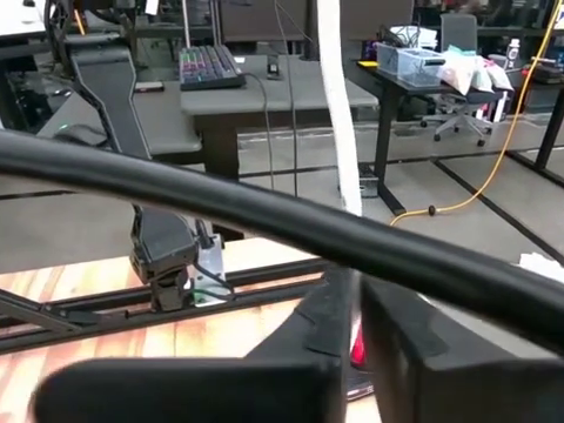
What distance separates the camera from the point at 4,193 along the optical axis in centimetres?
260.6

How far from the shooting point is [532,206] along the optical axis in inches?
93.84

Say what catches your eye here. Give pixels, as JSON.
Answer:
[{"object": "cord", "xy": [331, 94]}]

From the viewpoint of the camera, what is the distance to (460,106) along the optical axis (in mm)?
3451

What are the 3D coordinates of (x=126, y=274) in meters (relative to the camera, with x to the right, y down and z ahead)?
(-0.273, 0.111, 0.699)

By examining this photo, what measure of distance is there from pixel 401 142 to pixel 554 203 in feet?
4.529

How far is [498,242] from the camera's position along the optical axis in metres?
2.057

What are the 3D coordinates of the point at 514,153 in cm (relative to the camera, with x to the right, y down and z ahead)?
(202.2, -50.9, 310.2)

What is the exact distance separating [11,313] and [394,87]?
2128 millimetres

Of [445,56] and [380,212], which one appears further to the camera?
[380,212]

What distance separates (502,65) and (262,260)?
7.855 ft

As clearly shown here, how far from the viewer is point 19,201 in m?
2.496

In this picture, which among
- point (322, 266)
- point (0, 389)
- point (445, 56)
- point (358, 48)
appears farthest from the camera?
point (358, 48)

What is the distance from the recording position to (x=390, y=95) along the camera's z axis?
7.650 feet

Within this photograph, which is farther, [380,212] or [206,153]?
[380,212]

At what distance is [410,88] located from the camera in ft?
6.477

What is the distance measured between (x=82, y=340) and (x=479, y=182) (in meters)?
2.779

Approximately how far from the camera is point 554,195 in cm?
249.6
